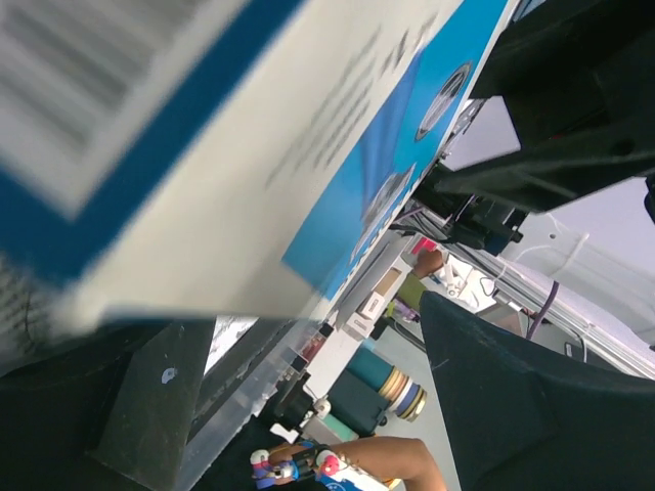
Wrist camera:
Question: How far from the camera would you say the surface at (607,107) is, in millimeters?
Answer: 202

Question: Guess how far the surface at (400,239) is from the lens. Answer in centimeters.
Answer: 100.4

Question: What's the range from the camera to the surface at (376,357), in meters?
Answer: 2.840

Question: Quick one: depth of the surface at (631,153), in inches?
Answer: 6.9

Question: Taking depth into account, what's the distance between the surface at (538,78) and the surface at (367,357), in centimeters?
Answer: 274.6

